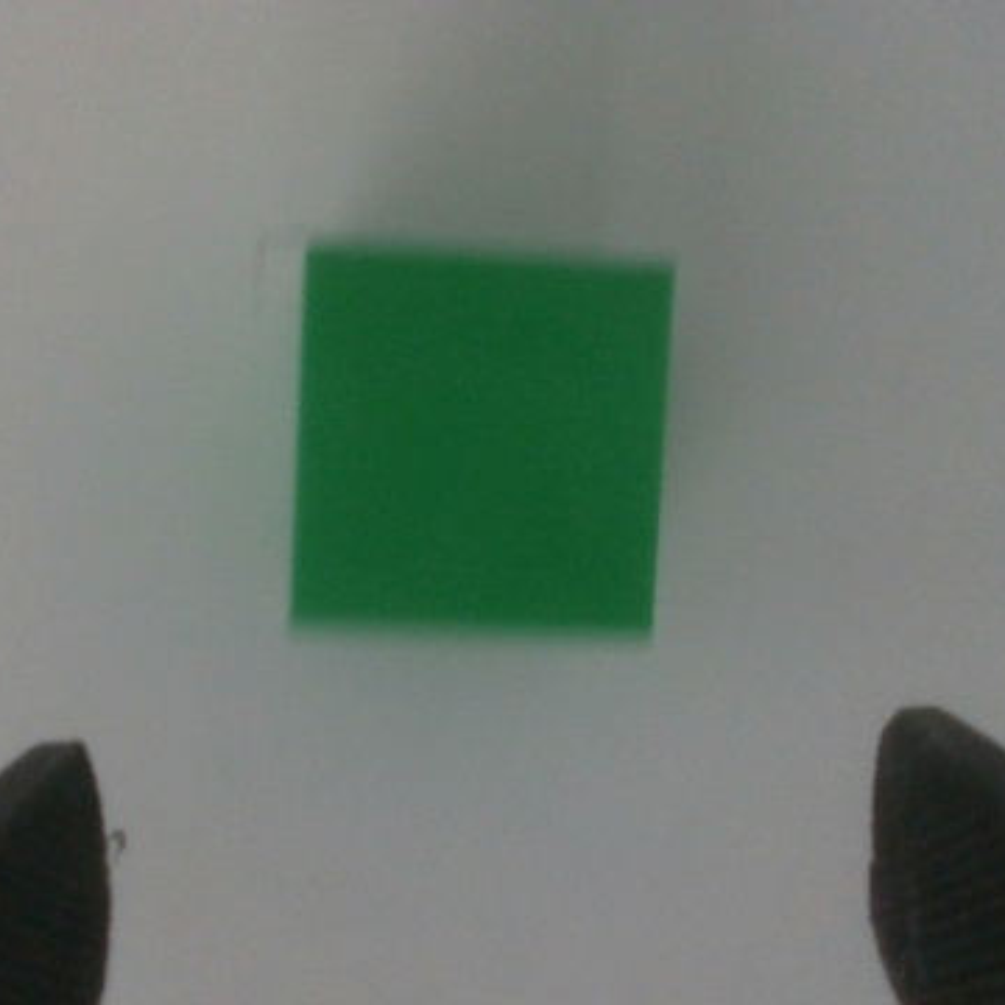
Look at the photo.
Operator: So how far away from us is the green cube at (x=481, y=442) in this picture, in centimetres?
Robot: The green cube at (x=481, y=442) has a depth from the camera of 16.0 centimetres.
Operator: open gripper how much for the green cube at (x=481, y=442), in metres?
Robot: A grasp on the green cube at (x=481, y=442) requires a jaw opening of about 0.047 metres.
